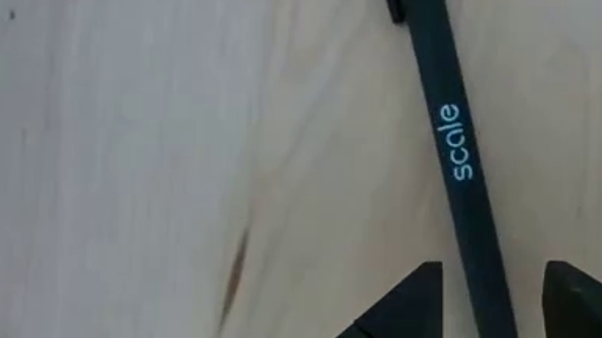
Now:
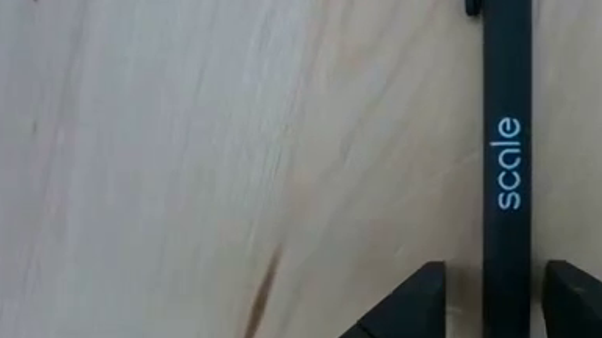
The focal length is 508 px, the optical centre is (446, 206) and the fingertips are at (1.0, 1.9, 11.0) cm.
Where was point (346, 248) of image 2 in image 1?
[307, 222]
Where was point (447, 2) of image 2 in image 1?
[376, 10]
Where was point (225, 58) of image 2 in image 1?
[192, 67]
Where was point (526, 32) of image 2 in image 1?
[442, 34]
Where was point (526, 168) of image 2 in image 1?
[471, 145]
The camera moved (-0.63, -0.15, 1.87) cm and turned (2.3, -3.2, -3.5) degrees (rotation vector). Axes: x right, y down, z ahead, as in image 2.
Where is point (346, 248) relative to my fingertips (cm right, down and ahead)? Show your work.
In image 1: (307, 222)
Lens distortion: small, but the parallax is too slight for a reliable depth
Estimated depth ≈ 10.1 cm
Right of the camera = (x − centre x) × depth ÷ focal length = (346 − 446) × 10.1 ÷ 508 = -2.0 cm
Down from the camera = (y − centre y) × depth ÷ focal length = (248 − 206) × 10.1 ÷ 508 = 0.8 cm
Offset = (right, down, depth) − fingertips = (-2.0, 0.8, 10.1) − (1.0, 1.9, 11.0) = (-3.0, -1.1, -0.9) cm
If I closed now, would that point be between the fingertips? maybe
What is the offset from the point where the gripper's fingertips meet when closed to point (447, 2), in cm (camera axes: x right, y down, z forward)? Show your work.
In image 1: (376, 10)
Lens distortion: small
Corrected for the turn = (376, 10) rotated by (-2.3, 3.2, 3.5) degrees = (417, 31)
Shift in x = 417 − 447 = -30 px
Pixels from centre = 417 − 446 = -29 px
Depth = (focal length × move right − pixels from centre × move ahead) ÷ shift = (508 × (-0.63) − (-29) × 1.87) ÷ (-30) = (-320.04 − (-54.23)) ÷ (-30) = -265.81 ÷ (-30) = 8.9 cm
Right of the camera = (x − centre x) × depth ÷ focal length = (447 − 446) × 8.9 ÷ 508 = 0.0 cm
Down from the camera = (y − centre y) × depth ÷ focal length = (2 − 206) × 8.9 ÷ 508 = -3.6 cm
Offset = (right, down, depth) − fingertips = (0.0, -3.6, 8.9) − (1.0, 1.9, 11.0) = (-1.0, -5.5, -2.1) cm
If I closed now, would that point be between the fingertips? no
